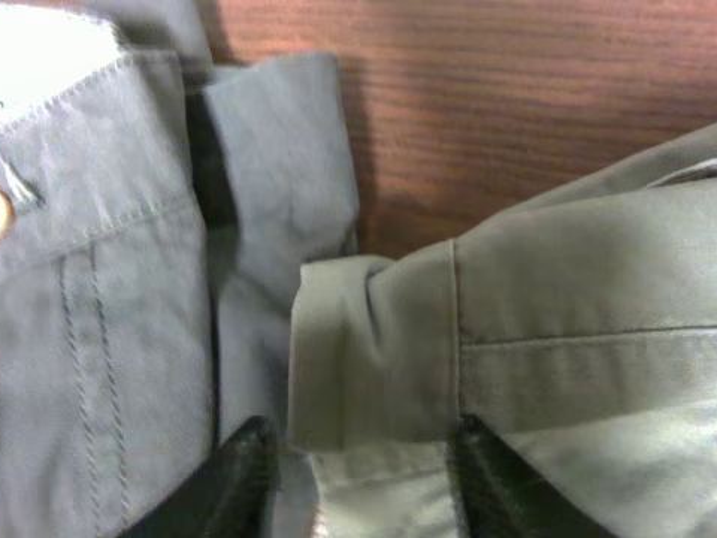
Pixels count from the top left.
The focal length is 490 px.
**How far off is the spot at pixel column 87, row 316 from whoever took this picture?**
The camera is separated from the spot at pixel column 87, row 316 by 0.115 meters.

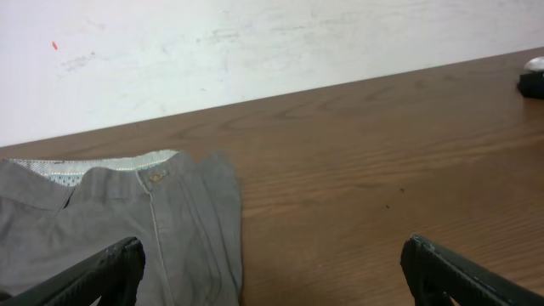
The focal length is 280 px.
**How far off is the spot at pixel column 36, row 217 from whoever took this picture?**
The camera is separated from the spot at pixel column 36, row 217 by 0.293 meters.

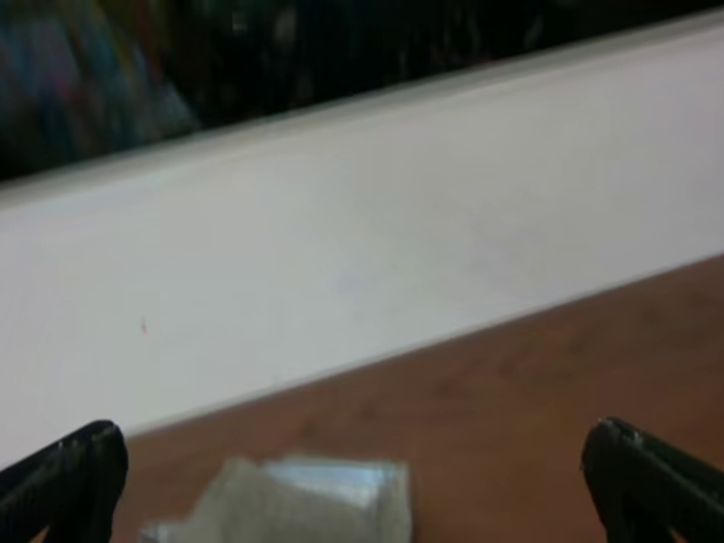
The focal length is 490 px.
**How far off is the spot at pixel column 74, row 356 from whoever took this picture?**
The camera is separated from the spot at pixel column 74, row 356 by 0.645 meters.

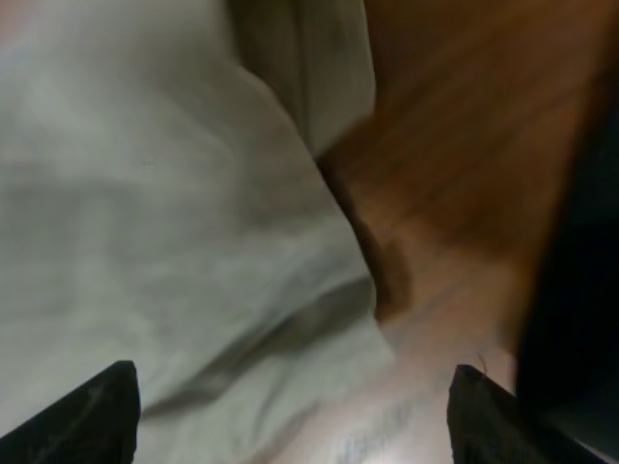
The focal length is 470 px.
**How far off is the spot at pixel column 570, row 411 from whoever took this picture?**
The camera is separated from the spot at pixel column 570, row 411 by 0.124 meters.

